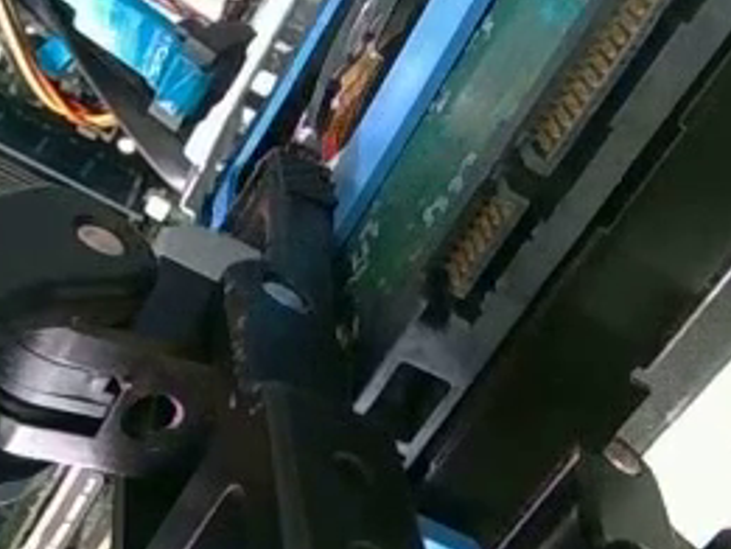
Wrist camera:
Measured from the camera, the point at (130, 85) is 28 centimetres away.
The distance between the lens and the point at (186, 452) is 11 centimetres.
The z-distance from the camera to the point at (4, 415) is 10 centimetres.
